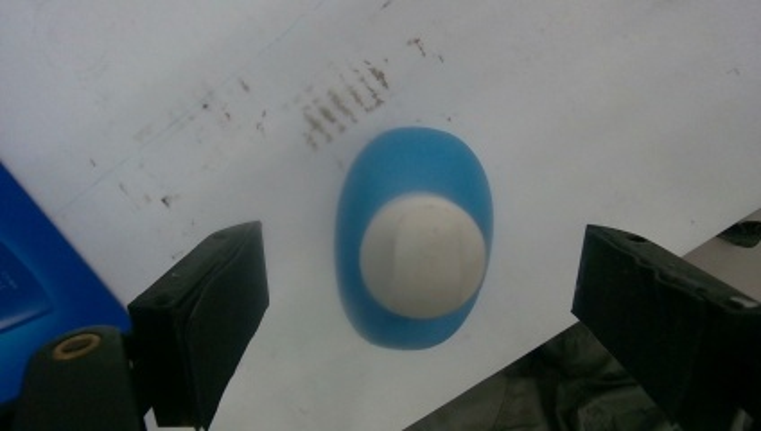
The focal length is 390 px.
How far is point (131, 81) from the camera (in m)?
0.272
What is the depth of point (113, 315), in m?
0.288
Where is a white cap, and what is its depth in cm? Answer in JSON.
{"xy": [424, 257], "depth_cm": 9.3}
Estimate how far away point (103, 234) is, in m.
0.291
